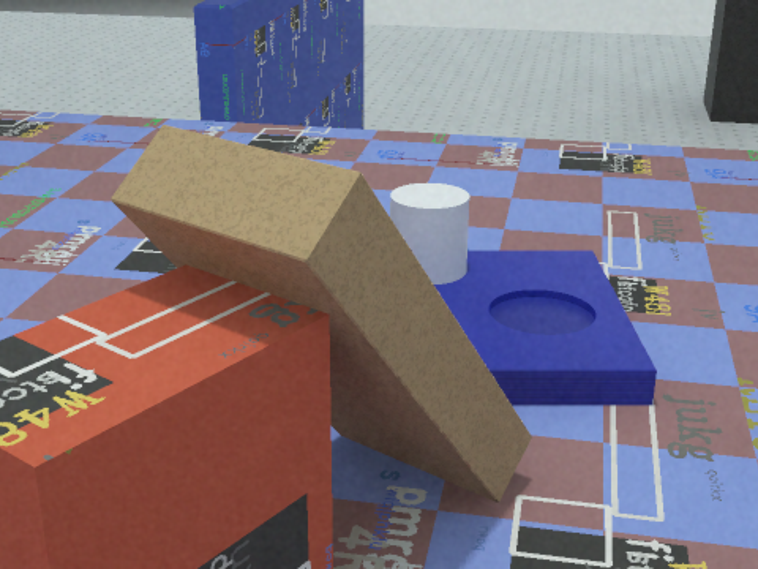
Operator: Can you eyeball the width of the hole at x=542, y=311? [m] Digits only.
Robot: 0.05
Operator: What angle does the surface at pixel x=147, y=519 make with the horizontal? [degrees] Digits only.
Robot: 90
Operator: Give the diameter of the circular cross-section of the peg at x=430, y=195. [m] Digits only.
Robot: 0.04
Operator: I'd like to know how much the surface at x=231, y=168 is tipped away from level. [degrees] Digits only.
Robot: 39
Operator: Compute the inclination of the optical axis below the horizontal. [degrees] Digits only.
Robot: 24
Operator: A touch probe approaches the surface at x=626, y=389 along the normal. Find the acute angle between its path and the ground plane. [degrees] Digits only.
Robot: 0
